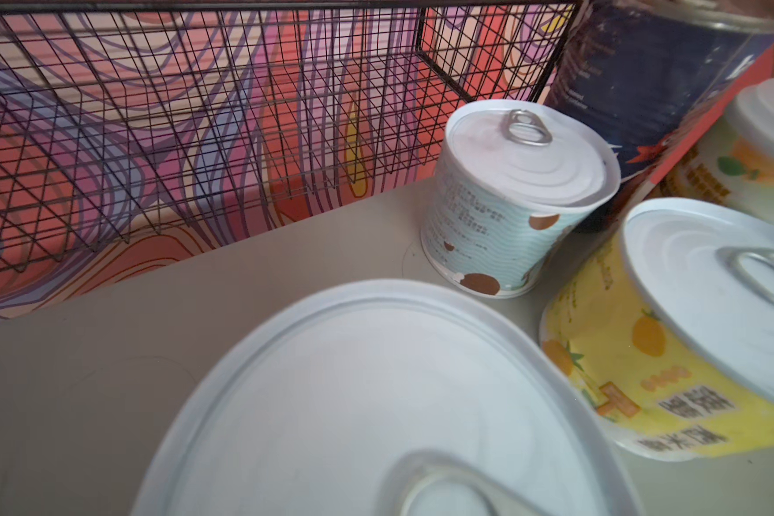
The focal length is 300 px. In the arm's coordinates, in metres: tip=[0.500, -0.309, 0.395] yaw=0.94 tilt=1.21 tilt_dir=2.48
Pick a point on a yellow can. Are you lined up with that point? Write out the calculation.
Yellow can: at (671, 337)
Spot straight below the gripper: (374, 440)
Offset right in the image ≈ 0.081 m
Offset up in the image ≈ 0.013 m
Image right, in the arm's axes = (cos(yaw), sin(yaw)) = (cos(0.94), sin(0.94)) = (0.590, 0.808)
Image up, in the arm's axes = (-sin(yaw), cos(yaw)) = (-0.808, 0.590)
Move = offset right × image right + offset up × image up = 0.081 × (0.590, 0.808) + 0.013 × (-0.808, 0.590) = (0.037, 0.073) m
New position = tip + move = (0.500, -0.309) + (0.037, 0.073) = (0.537, -0.236) m
Length of the move = √(0.037² + 0.073²) = 0.082 m
Lined up (within 0.02 m)? 0.082 ≥ 0.02, so no
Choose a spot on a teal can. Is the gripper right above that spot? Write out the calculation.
Teal can: at (506, 208)
Spot straight below the gripper: (374, 440)
Offset right in the image ≈ 0.046 m
Offset up in the image ≈ 0.062 m
Image right, in the arm's axes = (cos(yaw), sin(yaw)) = (cos(0.94), sin(0.94)) = (0.590, 0.808)
Image up, in the arm's axes = (-sin(yaw), cos(yaw)) = (-0.808, 0.590)
Move = offset right × image right + offset up × image up = 0.046 × (0.590, 0.808) + 0.062 × (-0.808, 0.590) = (-0.023, 0.074) m
New position = tip + move = (0.500, -0.309) + (-0.023, 0.074) = (0.477, -0.235) m
Length of the move = √((-0.023)² + 0.074²) = 0.077 m
Lined up (within 0.02 m)? 0.077 ≥ 0.02, so no
